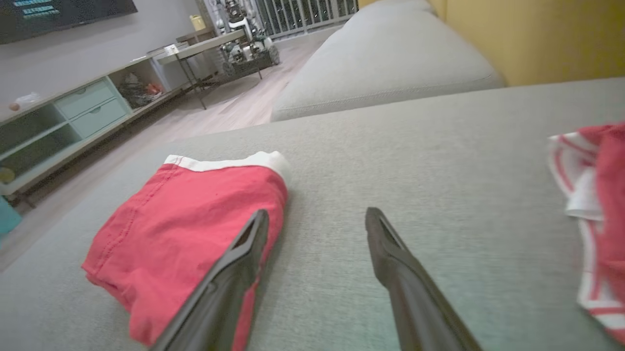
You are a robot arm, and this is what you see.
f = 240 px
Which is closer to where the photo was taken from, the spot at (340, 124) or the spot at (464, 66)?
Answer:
the spot at (340, 124)
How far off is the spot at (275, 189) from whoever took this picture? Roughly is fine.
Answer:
216 millimetres
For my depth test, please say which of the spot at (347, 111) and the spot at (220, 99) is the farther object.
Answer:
the spot at (220, 99)
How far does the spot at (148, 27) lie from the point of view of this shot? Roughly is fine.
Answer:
2498 millimetres
